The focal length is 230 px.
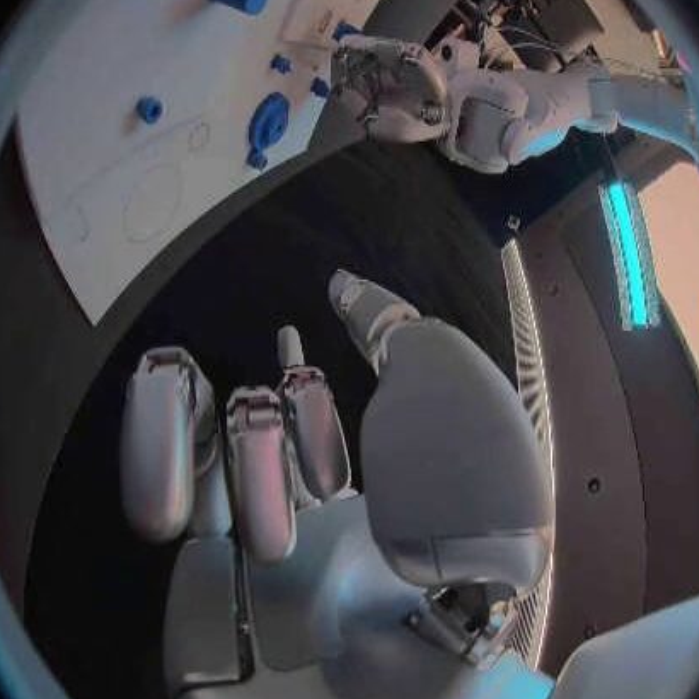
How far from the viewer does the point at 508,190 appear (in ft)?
6.293

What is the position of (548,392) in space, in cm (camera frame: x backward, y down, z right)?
(-116.9, 21.5, 131.5)

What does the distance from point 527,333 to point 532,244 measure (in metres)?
0.988

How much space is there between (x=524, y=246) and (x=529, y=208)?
40.3 cm

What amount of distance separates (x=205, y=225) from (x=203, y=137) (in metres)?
0.134

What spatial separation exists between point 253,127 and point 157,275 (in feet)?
0.594

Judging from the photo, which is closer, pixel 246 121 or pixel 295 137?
pixel 246 121

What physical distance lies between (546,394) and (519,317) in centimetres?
68.3

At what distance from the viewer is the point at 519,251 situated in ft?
6.621

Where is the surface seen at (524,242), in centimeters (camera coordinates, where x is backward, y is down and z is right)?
(-199.8, -97.0, 190.5)

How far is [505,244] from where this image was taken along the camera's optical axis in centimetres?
227.4

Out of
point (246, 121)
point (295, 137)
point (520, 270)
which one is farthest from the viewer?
point (520, 270)

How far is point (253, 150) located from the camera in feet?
0.771

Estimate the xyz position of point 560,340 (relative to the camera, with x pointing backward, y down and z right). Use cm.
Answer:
(-123.9, -7.6, 151.5)

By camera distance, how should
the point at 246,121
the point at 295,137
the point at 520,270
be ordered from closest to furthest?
the point at 246,121 → the point at 295,137 → the point at 520,270

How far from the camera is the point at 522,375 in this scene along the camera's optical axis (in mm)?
1395

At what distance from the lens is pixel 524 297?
1.697 meters

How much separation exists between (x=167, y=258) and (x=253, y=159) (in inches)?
5.69

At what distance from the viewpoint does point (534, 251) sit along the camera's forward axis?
181.5cm

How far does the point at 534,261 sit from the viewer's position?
5.774 ft

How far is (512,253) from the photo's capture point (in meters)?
2.091
